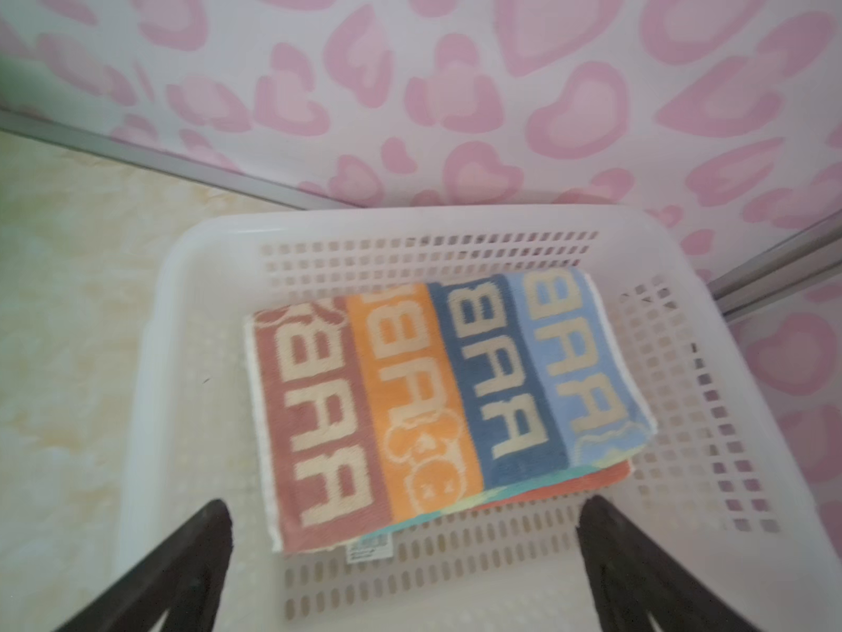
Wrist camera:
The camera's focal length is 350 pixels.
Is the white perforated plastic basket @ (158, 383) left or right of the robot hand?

left

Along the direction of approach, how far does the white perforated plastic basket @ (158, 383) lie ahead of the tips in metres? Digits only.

0.08

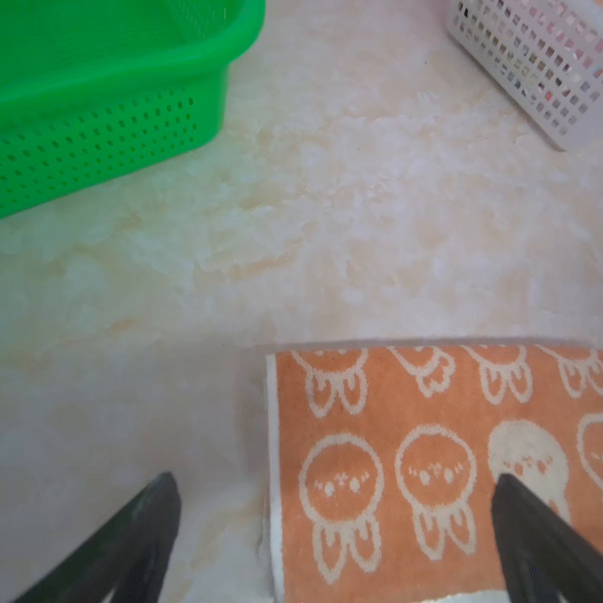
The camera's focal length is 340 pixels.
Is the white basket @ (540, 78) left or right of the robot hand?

right

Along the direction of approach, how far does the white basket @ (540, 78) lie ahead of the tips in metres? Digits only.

0.30

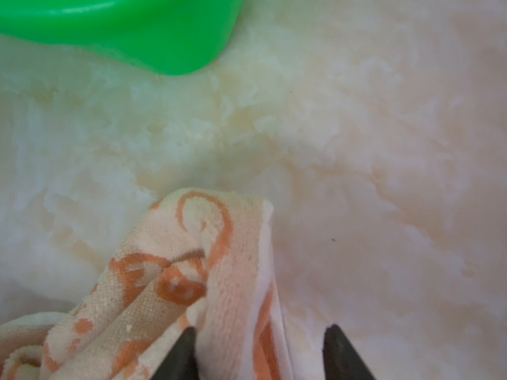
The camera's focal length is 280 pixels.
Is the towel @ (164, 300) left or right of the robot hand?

left

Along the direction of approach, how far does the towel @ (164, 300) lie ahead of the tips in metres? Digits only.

0.02

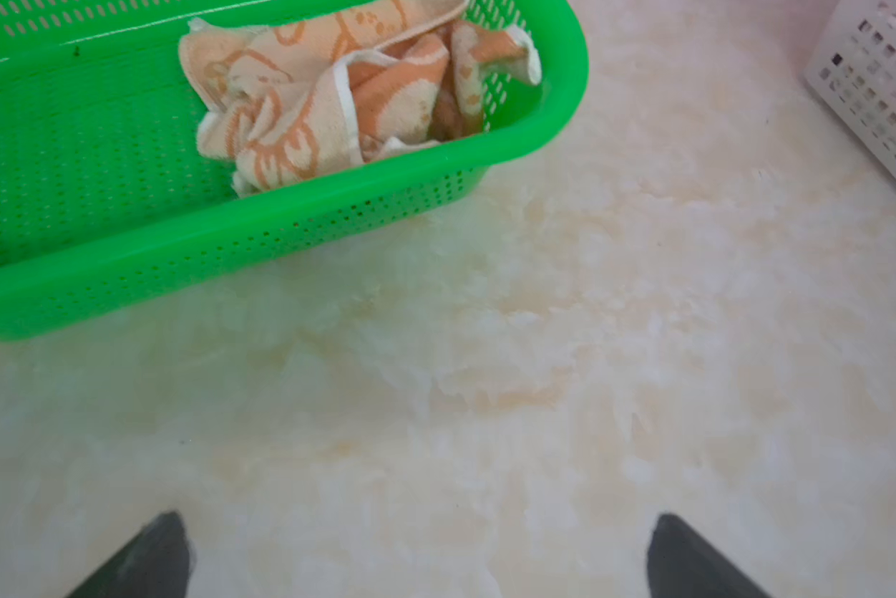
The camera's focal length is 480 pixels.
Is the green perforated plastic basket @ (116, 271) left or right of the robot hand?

left

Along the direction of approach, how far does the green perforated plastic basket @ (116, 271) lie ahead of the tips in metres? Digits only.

0.10

